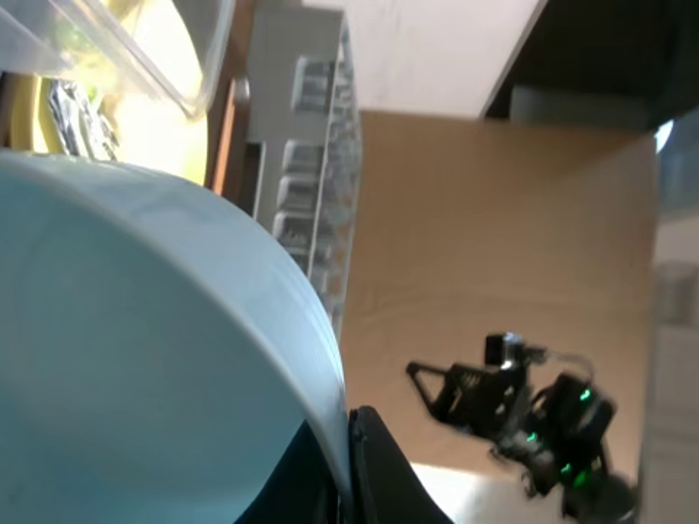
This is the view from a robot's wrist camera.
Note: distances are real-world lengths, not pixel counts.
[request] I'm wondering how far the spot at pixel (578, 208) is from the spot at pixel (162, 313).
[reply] 113.0 centimeters
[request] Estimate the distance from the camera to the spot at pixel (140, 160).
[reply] 29.6 centimeters
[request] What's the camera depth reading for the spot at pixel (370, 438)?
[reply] 7.5 centimeters
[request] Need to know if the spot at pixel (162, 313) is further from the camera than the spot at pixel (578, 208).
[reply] No
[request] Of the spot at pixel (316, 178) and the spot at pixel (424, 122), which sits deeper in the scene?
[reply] The spot at pixel (424, 122)
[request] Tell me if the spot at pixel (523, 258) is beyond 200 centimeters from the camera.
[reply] No
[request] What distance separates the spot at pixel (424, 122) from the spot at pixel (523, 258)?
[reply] 38.8 centimeters
